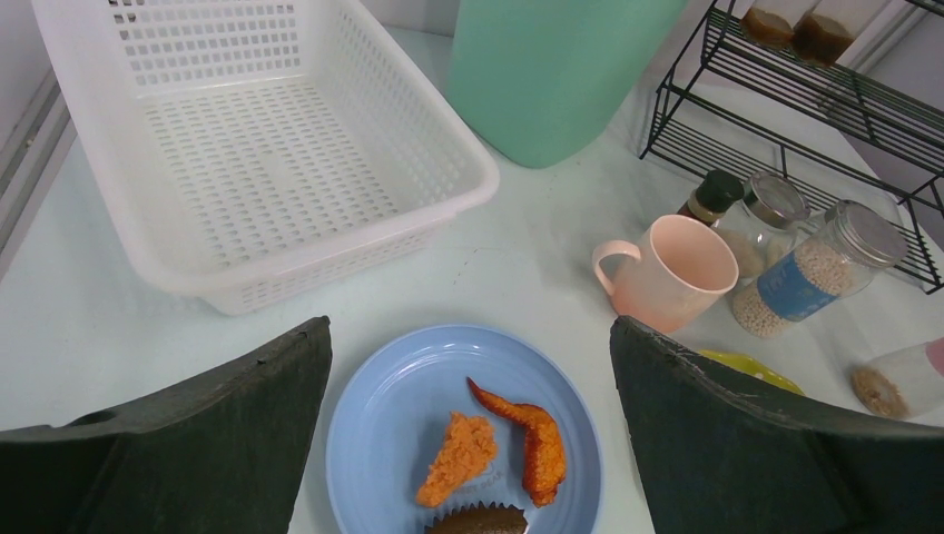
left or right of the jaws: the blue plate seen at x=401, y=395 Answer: left
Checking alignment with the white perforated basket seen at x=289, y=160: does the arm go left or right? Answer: left
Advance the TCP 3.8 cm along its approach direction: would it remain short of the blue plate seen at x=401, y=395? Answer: yes
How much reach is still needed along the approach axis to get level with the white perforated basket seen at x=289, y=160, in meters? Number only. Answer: 0.307
